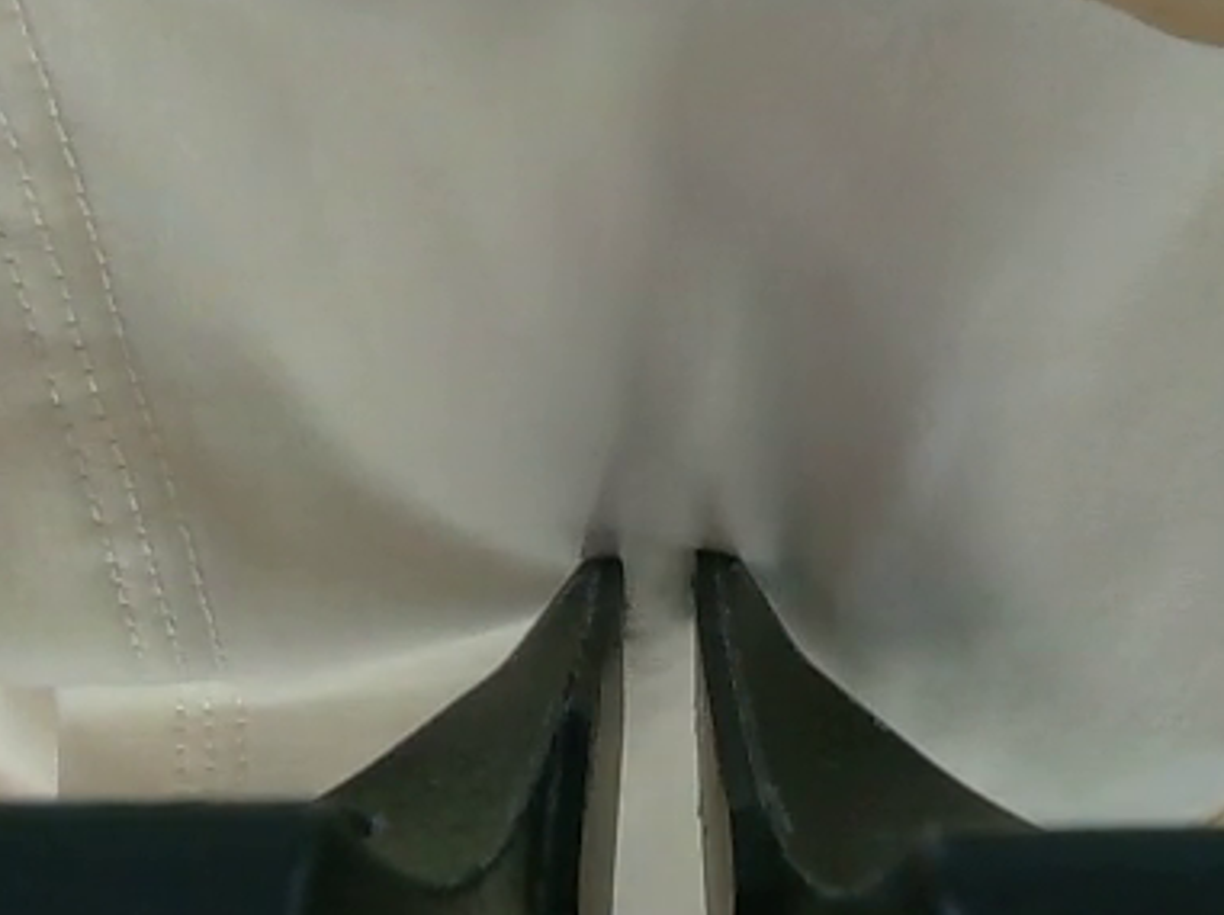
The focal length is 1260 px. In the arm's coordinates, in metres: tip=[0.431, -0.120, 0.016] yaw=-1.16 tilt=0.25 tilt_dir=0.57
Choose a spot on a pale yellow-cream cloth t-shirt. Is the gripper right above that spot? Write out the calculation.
Pale yellow-cream cloth t-shirt: at (1020, 146)
Spot straight below the gripper: (656, 583)
Offset right in the image ≈ 0.034 m
Offset up in the image ≈ 0.057 m
Image right, in the arm's axes = (cos(yaw), sin(yaw)) = (cos(-1.16), sin(-1.16)) = (0.399, -0.917)
Image up, in the arm's axes = (-sin(yaw), cos(yaw)) = (0.917, 0.399)
Move = offset right · image right + offset up · image up = 0.034 · (0.399, -0.917) + 0.057 · (0.917, 0.399) = (0.066, -0.008) m
New position = tip + move = (0.431, -0.120) + (0.066, -0.008) = (0.497, -0.128) m
Length of the move = √(0.066² + (-0.008)²) = 0.066 m
Lined up (within 0.02 m)? 0.066 ≥ 0.02, so no
